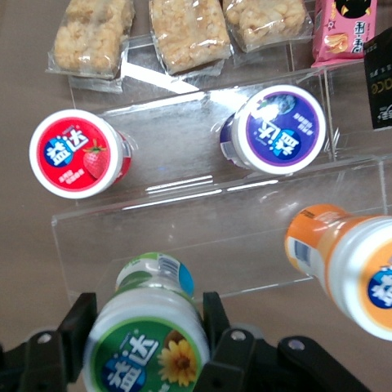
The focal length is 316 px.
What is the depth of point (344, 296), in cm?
14.0
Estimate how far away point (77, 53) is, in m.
0.298
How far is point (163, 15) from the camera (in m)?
0.318
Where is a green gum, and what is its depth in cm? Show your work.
Position in the image: (145, 347)
Edge pixels: (94, 322), (201, 322)
Size in pixels = 201 − 94 = 107 px
Physical size ≈ 4.3 cm
Depth = focal length × physical size ÷ size in pixels = 316 × 4.3 ÷ 107 = 12.7 cm
